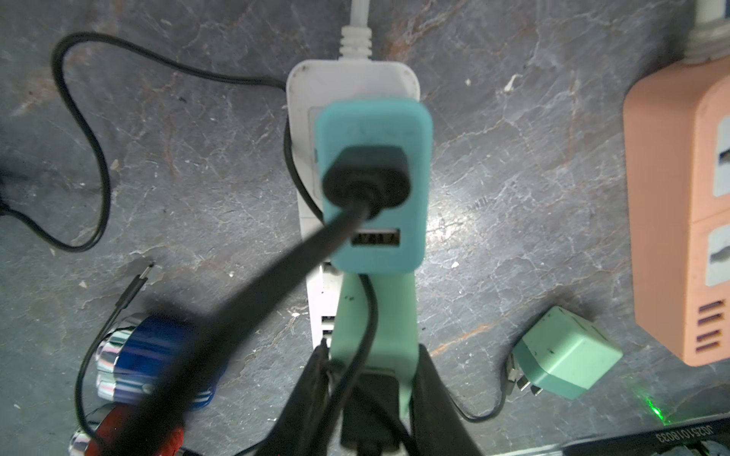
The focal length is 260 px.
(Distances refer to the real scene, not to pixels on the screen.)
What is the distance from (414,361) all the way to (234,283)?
0.425ft

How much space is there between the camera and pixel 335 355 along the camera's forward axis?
0.083 metres

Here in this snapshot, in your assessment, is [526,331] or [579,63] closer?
[579,63]

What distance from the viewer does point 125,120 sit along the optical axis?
0.403ft

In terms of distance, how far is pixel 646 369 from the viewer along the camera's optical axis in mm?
197

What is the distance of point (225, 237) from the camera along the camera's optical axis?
0.148 meters

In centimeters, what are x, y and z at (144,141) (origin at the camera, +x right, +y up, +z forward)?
(-11.1, 3.7, 12.7)

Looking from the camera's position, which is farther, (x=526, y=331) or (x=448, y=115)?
(x=526, y=331)

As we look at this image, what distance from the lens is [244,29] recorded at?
10.8 cm

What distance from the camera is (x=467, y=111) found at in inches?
4.80

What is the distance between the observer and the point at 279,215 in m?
0.143

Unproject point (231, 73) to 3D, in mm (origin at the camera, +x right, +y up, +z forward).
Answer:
(-62, 63, 115)

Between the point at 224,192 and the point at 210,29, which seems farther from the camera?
the point at 224,192

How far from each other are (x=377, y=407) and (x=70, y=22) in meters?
0.183

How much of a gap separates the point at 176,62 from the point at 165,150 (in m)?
0.040

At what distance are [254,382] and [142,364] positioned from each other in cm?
7.9

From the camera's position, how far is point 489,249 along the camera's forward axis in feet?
0.502
